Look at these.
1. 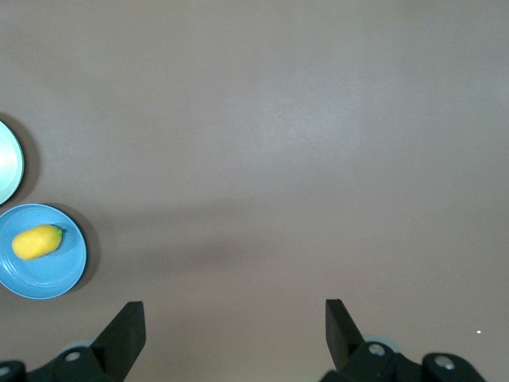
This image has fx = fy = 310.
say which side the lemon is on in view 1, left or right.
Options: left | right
left
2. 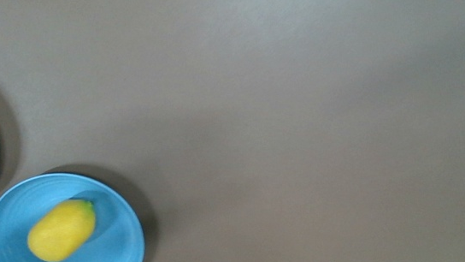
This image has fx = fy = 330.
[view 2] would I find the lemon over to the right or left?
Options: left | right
left
